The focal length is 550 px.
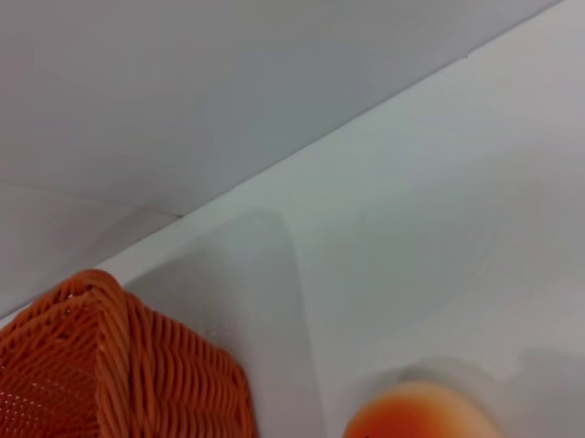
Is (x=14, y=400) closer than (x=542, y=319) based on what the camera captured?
No

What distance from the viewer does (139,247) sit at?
15.33 inches

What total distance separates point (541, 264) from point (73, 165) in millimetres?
220

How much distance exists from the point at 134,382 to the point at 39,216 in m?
0.163

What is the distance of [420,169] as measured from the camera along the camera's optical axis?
243mm

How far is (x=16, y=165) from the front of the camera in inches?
10.73

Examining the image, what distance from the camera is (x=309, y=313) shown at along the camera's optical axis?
0.888ft

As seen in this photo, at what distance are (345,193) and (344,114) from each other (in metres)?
0.039

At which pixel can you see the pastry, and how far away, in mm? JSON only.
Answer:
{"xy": [422, 412], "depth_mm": 210}

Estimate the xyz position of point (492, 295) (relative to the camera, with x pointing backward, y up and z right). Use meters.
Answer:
(-0.210, -0.028, 0.073)

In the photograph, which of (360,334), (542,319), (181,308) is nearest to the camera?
(542,319)

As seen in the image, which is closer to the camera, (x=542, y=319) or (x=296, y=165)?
(x=542, y=319)

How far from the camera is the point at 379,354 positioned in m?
0.239

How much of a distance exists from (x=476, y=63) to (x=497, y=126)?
0.031 meters

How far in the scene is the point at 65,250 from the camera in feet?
1.271

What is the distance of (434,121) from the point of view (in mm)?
243

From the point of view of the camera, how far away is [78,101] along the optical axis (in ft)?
0.760

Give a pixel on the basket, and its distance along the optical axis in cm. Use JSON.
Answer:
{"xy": [110, 374], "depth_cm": 20.6}

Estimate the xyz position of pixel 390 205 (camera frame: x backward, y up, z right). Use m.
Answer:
(-0.250, 0.007, 0.042)

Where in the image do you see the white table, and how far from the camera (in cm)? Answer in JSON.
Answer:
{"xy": [439, 201], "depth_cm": 23.3}
